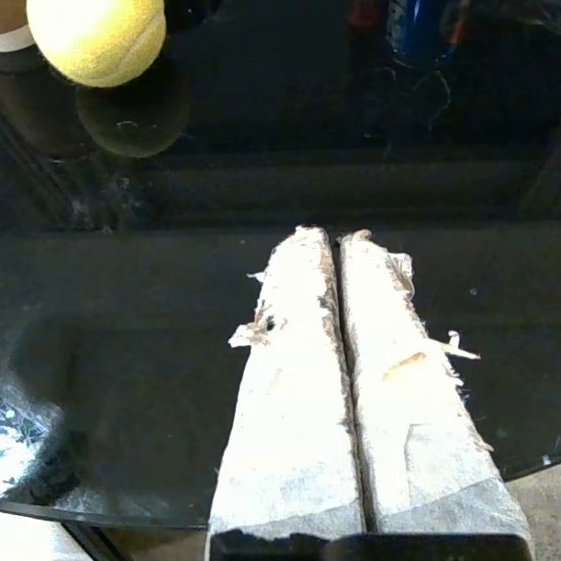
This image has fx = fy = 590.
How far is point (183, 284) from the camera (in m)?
0.268
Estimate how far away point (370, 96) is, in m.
0.297
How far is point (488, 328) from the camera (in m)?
0.250
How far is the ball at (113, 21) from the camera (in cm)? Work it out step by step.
Actual span ≈ 6.4 cm
Edge pixels: (28, 21), (165, 21)
Span in pixels = 165 - 28 = 137 px
Depth = focal length × actual span / span in pixels = 590 × 6.4 / 137 = 27.6 cm
